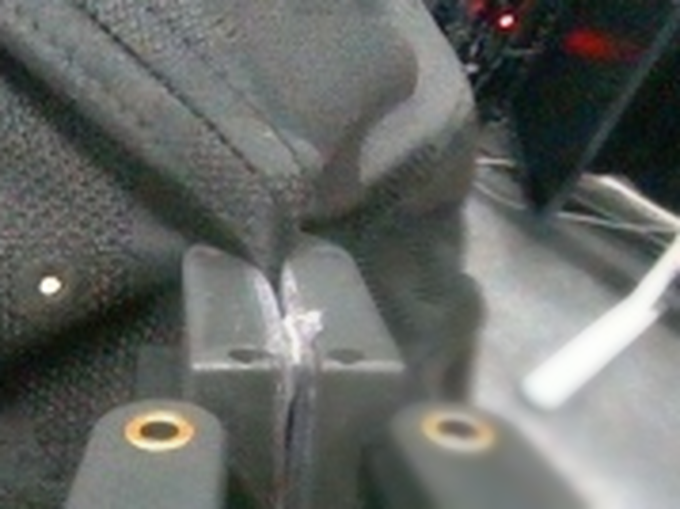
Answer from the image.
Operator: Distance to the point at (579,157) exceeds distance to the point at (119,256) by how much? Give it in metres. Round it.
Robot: 1.6
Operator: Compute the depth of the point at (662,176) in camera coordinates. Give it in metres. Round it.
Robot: 2.1
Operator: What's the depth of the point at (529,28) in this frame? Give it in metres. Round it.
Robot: 2.0
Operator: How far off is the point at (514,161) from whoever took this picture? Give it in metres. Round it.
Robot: 2.1
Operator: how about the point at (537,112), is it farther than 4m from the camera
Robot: No.
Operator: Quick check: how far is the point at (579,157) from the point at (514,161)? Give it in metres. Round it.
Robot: 0.4
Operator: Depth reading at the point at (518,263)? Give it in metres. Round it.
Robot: 1.9
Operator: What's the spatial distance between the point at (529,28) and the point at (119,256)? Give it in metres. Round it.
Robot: 2.0
